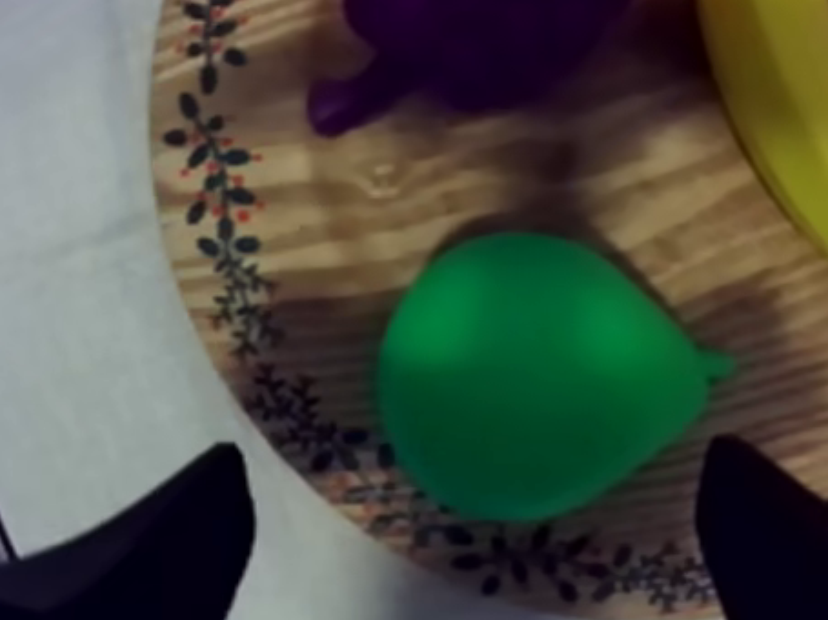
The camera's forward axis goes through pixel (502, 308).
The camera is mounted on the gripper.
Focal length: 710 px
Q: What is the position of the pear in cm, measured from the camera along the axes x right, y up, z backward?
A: (0.5, -1.3, -13.9)
